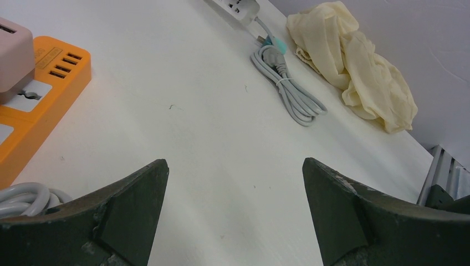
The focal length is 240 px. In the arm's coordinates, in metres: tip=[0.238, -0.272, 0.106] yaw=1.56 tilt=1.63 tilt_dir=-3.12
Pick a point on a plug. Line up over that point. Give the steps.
Plug: at (16, 52)
Where the gripper would land: (191, 223)
Gap right in the picture ≈ -0.155 m
Gap up in the picture ≈ 0.066 m
Picture right, in the arm's axes = (cos(yaw), sin(yaw)) = (cos(1.56), sin(1.56)) = (0.011, 1.000)
Picture up, in the arm's axes = (-sin(yaw), cos(yaw)) = (-1.000, 0.011)
Move = gap right * picture right + gap up * picture up = -0.155 * (0.011, 1.000) + 0.066 * (-1.000, 0.011) = (-0.068, -0.154) m
New position = tip + move = (0.238, -0.272) + (-0.068, -0.154) = (0.170, -0.426) m
Length of the move = sqrt((-0.068)^2 + (-0.154)^2) = 0.168 m
Already lined up (within 0.02 m)? 0.168 >= 0.02, so no
